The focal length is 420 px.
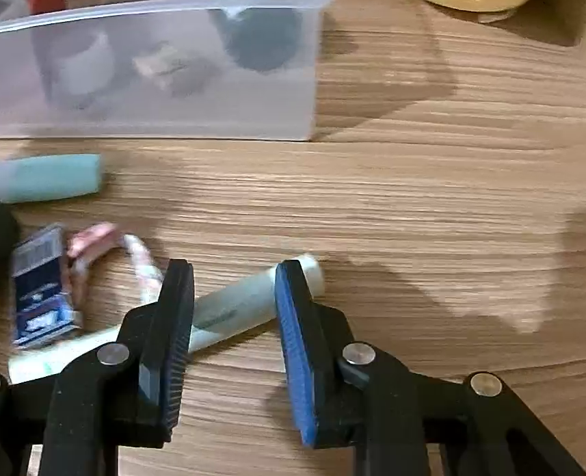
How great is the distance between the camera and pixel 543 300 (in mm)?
146

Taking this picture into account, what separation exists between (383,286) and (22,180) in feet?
0.536

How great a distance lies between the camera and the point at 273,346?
0.141 meters

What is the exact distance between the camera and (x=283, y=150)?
189 mm

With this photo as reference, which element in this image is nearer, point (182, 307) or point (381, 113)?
point (182, 307)

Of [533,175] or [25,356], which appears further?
[533,175]

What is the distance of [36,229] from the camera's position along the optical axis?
16.6 centimetres

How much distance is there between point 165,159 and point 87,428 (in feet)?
0.490

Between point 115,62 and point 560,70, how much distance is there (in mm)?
266

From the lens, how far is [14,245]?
0.500 feet

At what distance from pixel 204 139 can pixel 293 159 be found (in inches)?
1.74

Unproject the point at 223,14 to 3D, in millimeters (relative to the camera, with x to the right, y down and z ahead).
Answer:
(-23, -78, 131)

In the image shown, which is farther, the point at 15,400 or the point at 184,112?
the point at 184,112

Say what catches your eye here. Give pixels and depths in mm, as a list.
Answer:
- pale green stick (238, 307): 139 mm

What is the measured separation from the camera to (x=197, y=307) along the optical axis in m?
0.139

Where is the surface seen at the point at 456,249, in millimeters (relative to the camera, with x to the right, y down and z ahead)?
(65, 6, 160)

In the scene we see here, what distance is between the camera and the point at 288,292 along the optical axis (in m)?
0.102

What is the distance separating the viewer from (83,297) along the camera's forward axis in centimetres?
14.8
